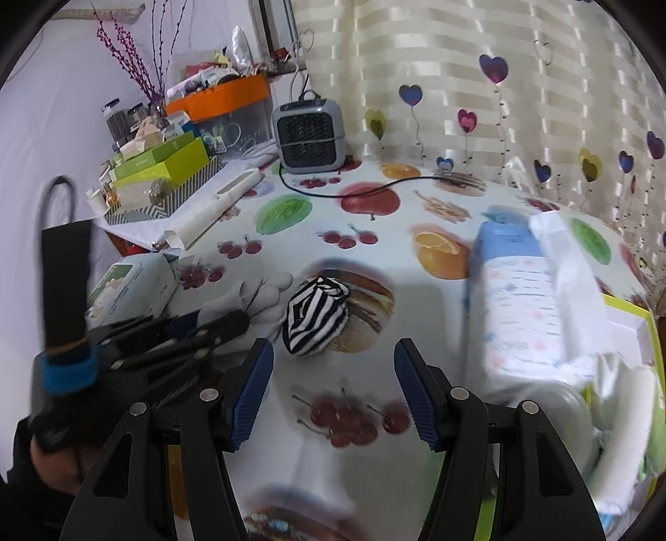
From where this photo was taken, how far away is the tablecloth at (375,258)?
Estimated at 10.4 in.

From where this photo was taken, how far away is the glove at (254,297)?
Estimated at 7.4 in.

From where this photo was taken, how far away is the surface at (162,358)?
Estimated at 4.6 in.

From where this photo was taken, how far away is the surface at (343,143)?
Estimated at 15.4 in.

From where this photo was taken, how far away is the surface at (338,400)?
Estimated at 6.7 in.

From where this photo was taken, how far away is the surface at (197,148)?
Estimated at 19.6 in.

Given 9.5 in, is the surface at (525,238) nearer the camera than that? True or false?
True

